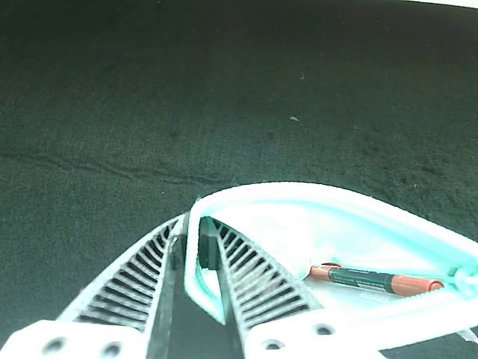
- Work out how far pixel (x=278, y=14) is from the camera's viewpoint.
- Estimated at 394 mm.
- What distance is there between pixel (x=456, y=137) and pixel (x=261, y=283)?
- Around 265 mm.
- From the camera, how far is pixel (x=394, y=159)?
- It's 293 mm away.
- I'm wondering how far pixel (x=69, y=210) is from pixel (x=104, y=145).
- Close to 80 mm.
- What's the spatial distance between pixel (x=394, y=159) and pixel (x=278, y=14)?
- Somewhere around 221 mm.
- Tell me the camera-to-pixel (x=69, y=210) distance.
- I'd say 363 mm.
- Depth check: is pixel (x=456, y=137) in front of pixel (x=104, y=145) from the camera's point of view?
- yes
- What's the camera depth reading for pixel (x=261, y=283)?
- The camera is 98 mm from pixel (x=261, y=283).
